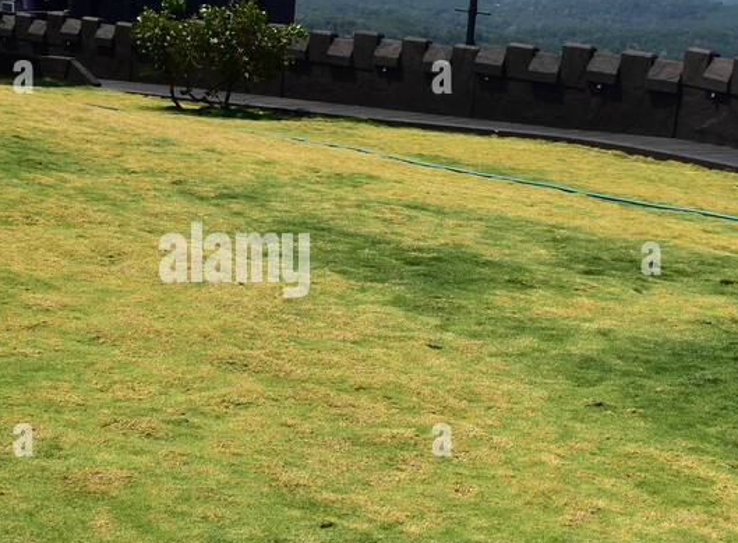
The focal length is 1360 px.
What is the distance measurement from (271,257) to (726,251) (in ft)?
15.9

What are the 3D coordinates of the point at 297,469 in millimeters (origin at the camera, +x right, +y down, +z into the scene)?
(-361, 999, 6843)

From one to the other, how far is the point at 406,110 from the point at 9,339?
18354 millimetres

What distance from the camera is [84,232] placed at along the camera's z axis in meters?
12.0

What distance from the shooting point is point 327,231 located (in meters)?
13.1

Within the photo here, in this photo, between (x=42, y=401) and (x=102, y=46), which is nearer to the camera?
(x=42, y=401)

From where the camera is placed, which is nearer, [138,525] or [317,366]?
[138,525]

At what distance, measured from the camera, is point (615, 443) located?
25.3 feet

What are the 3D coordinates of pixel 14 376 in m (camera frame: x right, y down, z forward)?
(-2.07, 0.61, 7.79)

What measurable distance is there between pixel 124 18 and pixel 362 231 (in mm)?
46152

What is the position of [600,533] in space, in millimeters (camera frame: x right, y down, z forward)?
(1064, 1215, 6402)

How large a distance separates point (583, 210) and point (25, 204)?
255 inches

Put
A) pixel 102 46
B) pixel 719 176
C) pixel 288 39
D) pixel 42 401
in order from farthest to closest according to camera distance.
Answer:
1. pixel 102 46
2. pixel 288 39
3. pixel 719 176
4. pixel 42 401

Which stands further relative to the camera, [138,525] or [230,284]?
[230,284]

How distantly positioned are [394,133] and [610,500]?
16260mm

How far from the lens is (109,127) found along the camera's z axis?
61.6 feet

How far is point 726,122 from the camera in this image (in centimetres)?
2284

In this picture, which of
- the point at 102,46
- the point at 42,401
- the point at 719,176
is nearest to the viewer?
the point at 42,401

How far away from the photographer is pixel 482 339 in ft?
32.0

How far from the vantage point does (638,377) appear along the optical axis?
9.04m

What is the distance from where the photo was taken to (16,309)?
9239 mm

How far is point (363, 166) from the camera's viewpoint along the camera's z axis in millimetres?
17881

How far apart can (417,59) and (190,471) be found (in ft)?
66.9
